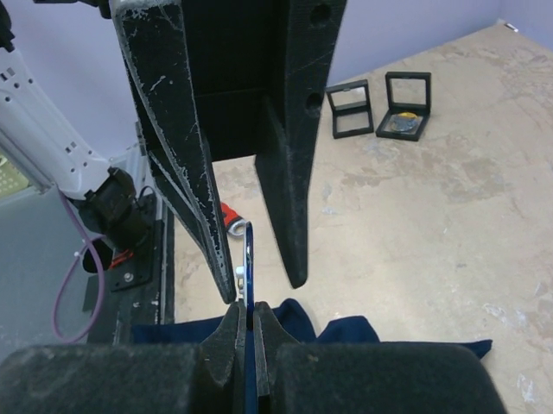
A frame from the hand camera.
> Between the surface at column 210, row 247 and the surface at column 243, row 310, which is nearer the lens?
The surface at column 243, row 310
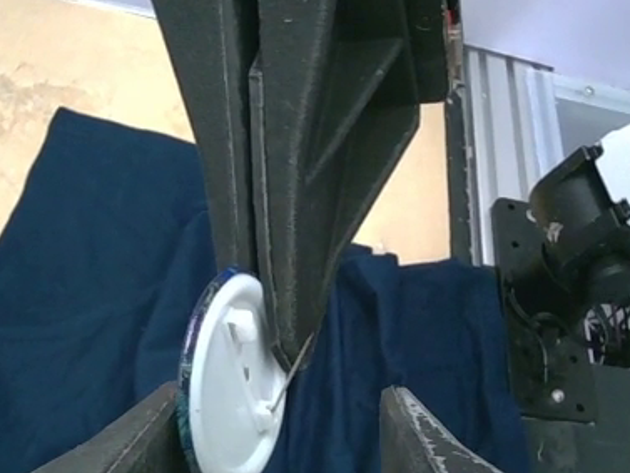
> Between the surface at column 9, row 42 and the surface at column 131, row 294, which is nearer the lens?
The surface at column 131, row 294
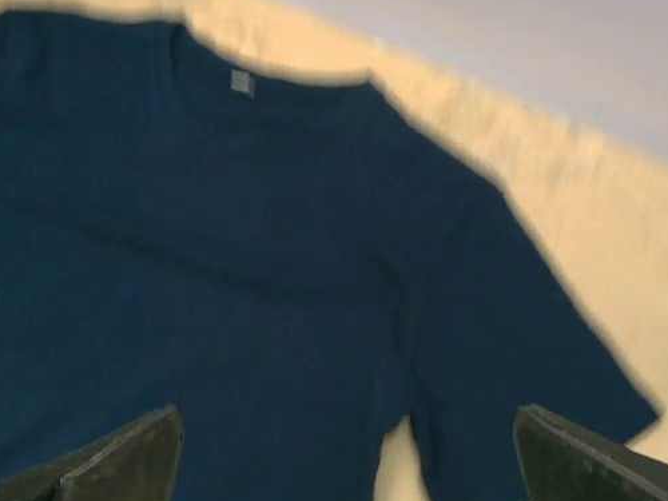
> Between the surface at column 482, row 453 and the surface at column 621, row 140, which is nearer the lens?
The surface at column 482, row 453
